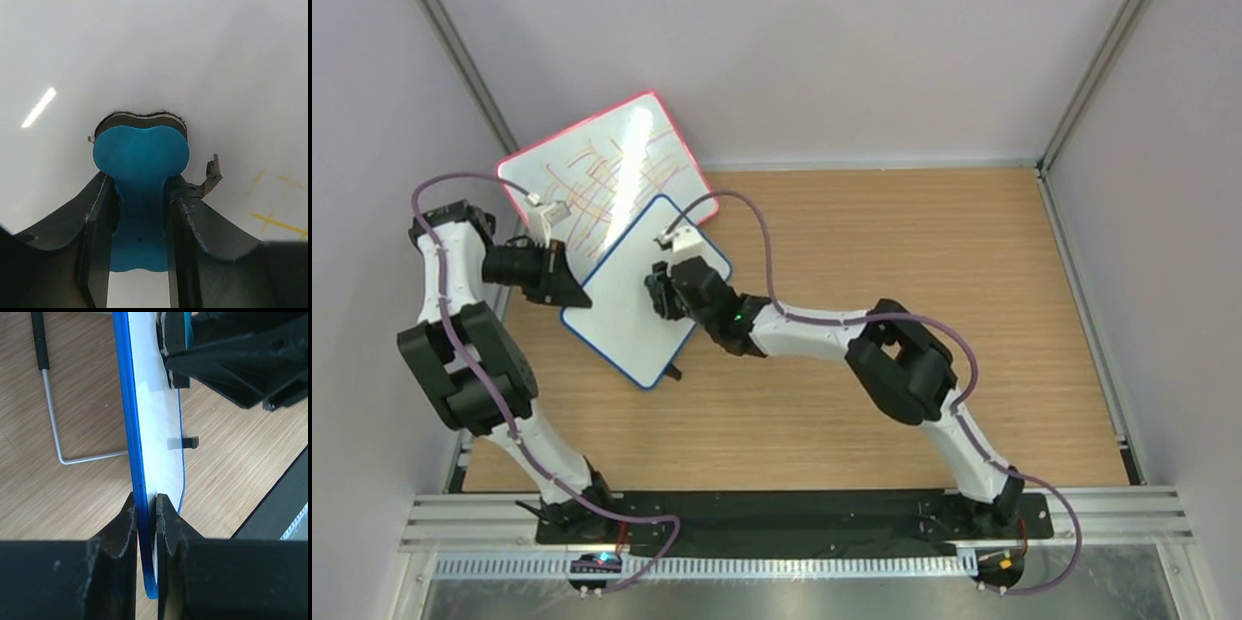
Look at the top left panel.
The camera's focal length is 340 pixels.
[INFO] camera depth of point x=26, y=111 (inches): 5.5
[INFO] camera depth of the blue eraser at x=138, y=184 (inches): 5.0
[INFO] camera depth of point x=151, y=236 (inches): 5.4
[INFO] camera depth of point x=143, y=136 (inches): 4.7
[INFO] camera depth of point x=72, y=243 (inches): 2.8
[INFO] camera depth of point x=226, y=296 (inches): 2.1
